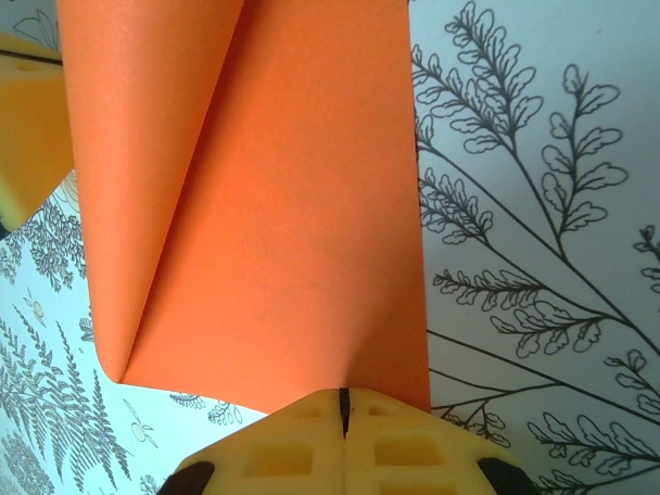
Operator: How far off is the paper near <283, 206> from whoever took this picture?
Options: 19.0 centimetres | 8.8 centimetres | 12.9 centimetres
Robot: 8.8 centimetres
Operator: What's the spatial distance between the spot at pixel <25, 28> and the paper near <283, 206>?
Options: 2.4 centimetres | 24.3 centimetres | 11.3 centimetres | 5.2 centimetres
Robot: 11.3 centimetres
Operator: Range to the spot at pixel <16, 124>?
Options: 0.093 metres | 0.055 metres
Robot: 0.093 metres
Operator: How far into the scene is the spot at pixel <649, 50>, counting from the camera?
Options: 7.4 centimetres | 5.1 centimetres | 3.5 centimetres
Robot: 5.1 centimetres
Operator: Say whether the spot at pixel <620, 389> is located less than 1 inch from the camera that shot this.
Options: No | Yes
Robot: No
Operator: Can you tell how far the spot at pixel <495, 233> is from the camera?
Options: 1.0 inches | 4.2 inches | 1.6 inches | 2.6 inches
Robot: 2.6 inches
